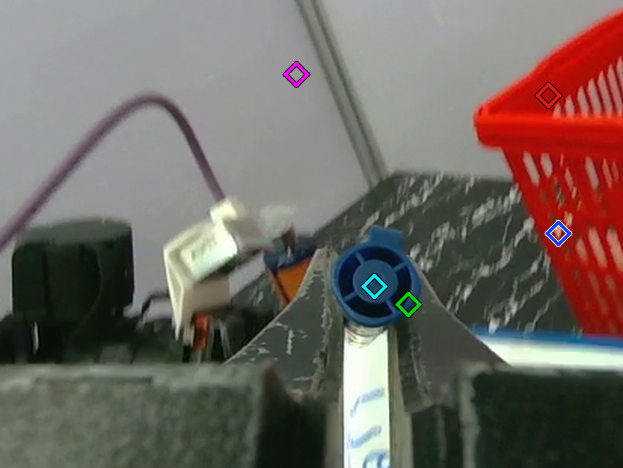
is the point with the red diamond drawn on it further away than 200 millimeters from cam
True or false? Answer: true
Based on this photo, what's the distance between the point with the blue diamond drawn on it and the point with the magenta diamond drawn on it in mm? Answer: ~580 millimeters
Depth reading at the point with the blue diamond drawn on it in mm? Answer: ~421 millimeters
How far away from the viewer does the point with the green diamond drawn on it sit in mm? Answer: ~93 millimeters
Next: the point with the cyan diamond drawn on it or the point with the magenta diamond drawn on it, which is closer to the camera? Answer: the point with the cyan diamond drawn on it
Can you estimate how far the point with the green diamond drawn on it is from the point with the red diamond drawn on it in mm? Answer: ~390 millimeters
